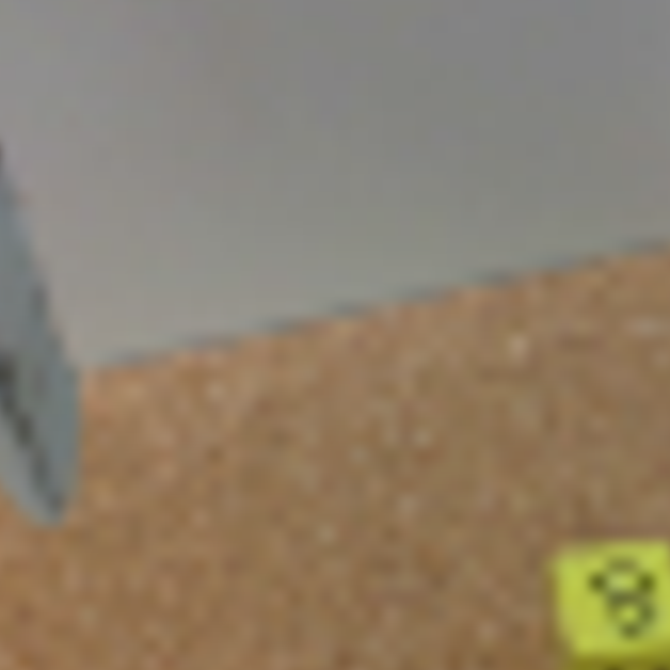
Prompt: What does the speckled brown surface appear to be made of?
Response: Cork or particle board

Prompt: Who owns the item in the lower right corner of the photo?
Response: The photo does not show who owns that item, so I cannot tell.

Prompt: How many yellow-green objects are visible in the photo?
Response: There is one yellow-green object visible.

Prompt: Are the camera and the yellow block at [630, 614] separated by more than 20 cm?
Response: yes

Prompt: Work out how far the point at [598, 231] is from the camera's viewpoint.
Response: 60.4 cm

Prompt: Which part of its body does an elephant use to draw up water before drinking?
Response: An elephant uses its trunk to draw up water.

